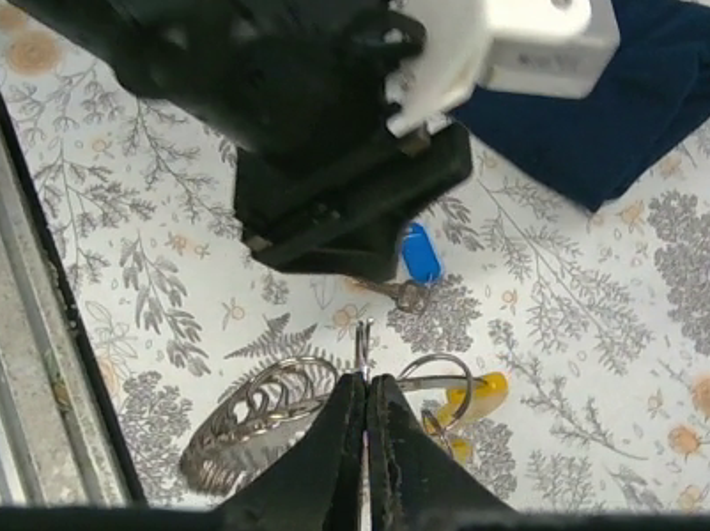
Operator: Give me the direct distance from the spot at pixel [641, 351] to the spot at pixel [482, 167]. [metres]
Robot: 0.171
Operator: What's the camera's distance to the spot at pixel [655, 213], in metres?
Robot: 0.508
Operator: Estimate the camera's range to the spot at pixel [439, 333]. [metres]
Robot: 0.451
Operator: What's the depth of the spot at pixel [158, 73] in this frame, in metres?
Robot: 0.213
Operator: Work out whether the spot at pixel [39, 282] or the spot at pixel [482, 167] is the more distant one.
Robot: spot at pixel [482, 167]
